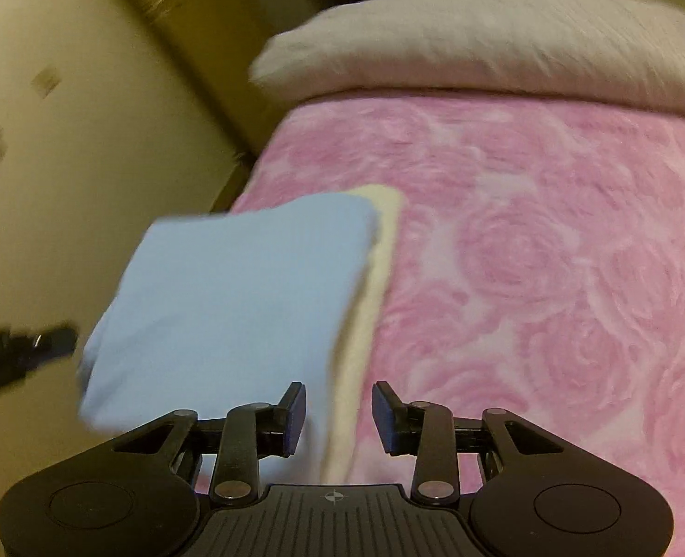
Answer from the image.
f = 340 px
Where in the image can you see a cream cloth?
(x=367, y=320)
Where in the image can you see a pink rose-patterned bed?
(x=543, y=264)
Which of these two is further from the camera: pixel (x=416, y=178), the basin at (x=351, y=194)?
The camera can't see the basin from here.
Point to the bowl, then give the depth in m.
I don't see the bowl anywhere in the frame.
